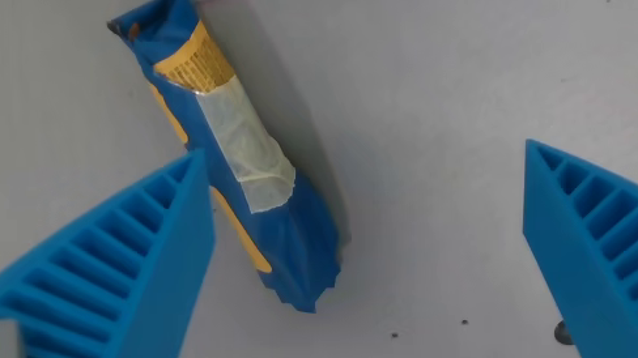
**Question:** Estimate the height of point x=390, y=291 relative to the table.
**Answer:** Measured up from the table, point x=390, y=291 is at 0.000 meters.

